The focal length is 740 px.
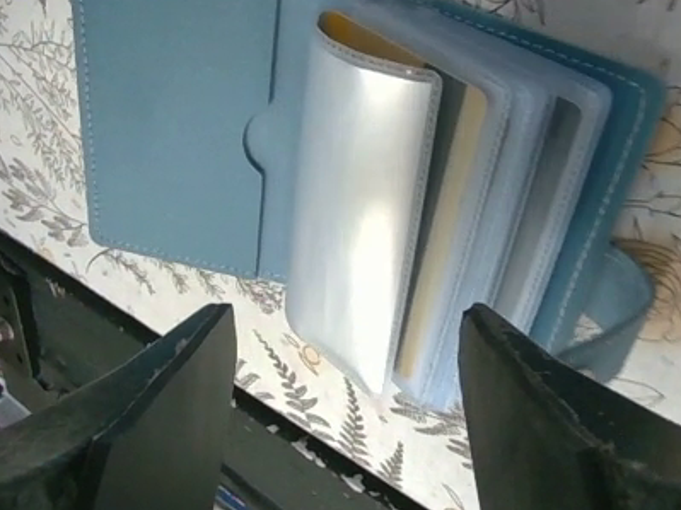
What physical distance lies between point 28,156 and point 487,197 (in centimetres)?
25.3

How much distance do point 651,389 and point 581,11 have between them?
0.305 ft

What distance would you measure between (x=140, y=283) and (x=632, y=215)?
0.713 feet

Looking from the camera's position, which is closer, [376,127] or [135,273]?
[376,127]

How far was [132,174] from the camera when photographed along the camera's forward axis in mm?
223

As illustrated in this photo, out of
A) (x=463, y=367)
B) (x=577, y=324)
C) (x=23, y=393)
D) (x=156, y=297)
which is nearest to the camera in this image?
(x=463, y=367)

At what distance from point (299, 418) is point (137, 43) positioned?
15.2 cm

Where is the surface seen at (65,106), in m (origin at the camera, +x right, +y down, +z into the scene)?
(-0.113, -0.061, 0.302)

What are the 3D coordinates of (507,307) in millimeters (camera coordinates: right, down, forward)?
(40, 13, 178)

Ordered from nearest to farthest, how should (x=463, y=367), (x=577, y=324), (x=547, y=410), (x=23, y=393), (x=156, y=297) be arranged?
(x=547, y=410) < (x=463, y=367) < (x=577, y=324) < (x=156, y=297) < (x=23, y=393)

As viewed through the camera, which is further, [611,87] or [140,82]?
[140,82]

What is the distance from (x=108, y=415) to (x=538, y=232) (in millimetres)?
109

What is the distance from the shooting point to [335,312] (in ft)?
0.67

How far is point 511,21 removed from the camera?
0.16 meters

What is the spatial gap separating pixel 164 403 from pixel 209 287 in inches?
7.53

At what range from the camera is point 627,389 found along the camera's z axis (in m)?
0.19

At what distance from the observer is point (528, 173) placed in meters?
0.16

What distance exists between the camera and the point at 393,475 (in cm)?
26.1

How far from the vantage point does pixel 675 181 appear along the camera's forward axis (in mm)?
158

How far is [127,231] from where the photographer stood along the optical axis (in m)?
0.23

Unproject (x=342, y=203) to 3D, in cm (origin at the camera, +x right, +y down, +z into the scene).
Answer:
(0.0, -1.3, 18.5)

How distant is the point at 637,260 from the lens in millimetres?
170
